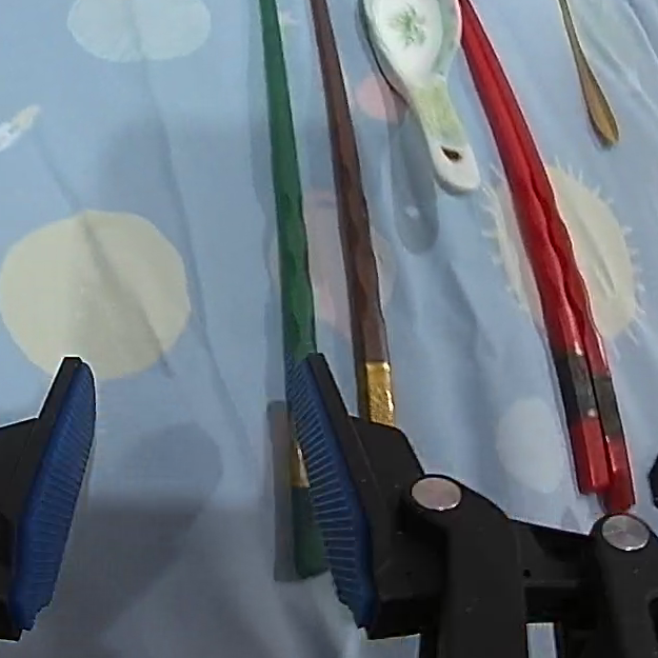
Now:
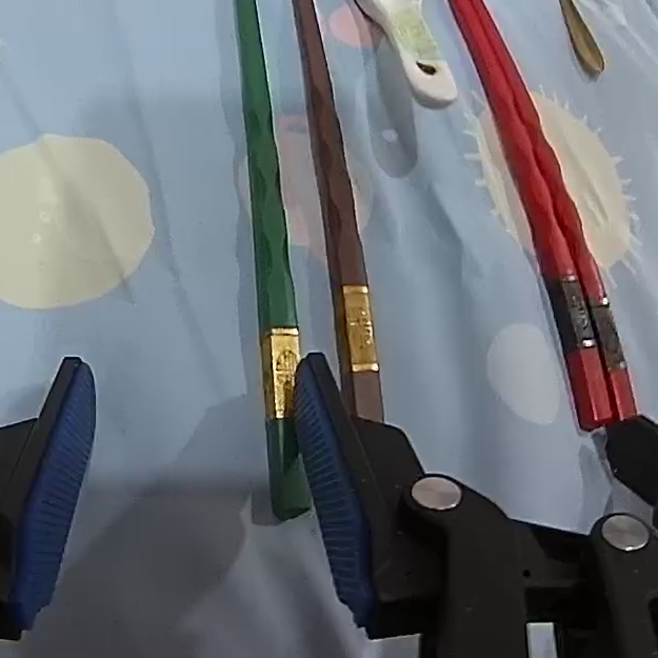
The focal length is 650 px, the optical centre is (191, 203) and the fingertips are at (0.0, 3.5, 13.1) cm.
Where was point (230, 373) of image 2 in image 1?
[258, 441]
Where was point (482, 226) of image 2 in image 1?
[497, 303]
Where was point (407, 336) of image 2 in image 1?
[424, 409]
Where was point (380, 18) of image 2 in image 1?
[405, 91]
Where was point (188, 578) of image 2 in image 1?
[211, 625]
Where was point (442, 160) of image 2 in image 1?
[461, 238]
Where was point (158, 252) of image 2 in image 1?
[193, 328]
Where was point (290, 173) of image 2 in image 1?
[317, 249]
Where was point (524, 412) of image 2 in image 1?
[529, 480]
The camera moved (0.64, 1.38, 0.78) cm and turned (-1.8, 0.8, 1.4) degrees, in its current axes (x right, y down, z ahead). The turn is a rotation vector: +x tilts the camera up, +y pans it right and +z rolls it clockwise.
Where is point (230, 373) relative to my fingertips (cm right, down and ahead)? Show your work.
Match in image 1: (258, 441)
Lens distortion: too large to triangulate
Estimated depth ~ 13.4 cm
Right of the camera = (x - centre x) * depth / focal length = (230 - 191) * 13.4 / 650 = 0.8 cm
Down from the camera = (y - centre y) * depth / focal length = (373 - 203) * 13.4 / 650 = 3.5 cm
Offset = (right, down, depth) - fingertips = (0.8, 3.5, 13.4) - (0.0, 3.5, 13.1) = (0.8, 0.0, 0.3) cm
Between the fingers? yes
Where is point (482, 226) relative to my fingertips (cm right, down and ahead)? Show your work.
Match in image 1: (497, 303)
Lens distortion: too large to triangulate
Estimated depth ~ 15.8 cm
Right of the camera ~ 7.6 cm
Down from the camera ~ 0.6 cm
Offset = (right, down, depth) - fingertips = (7.6, 0.6, 15.8) - (0.0, 3.5, 13.1) = (7.6, -2.9, 2.7) cm
Between the fingers? no
